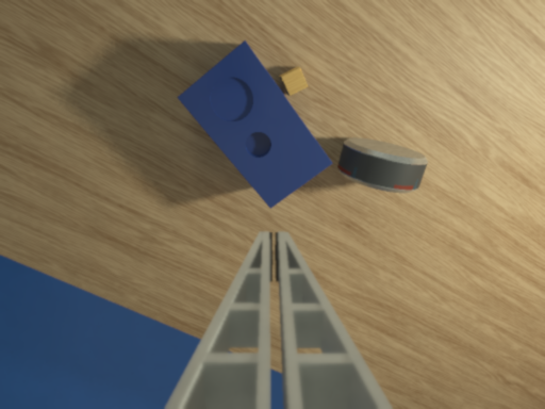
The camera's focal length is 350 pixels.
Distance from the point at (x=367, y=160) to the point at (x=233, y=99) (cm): 13.4
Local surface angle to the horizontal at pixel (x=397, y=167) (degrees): 3
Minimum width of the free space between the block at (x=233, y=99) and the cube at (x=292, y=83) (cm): 0.6
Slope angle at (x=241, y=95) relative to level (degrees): 0
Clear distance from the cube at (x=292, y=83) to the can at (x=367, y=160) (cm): 6.7
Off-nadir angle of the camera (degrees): 22
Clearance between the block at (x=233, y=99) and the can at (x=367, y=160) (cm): 1.7
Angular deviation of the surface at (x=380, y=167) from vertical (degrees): 67
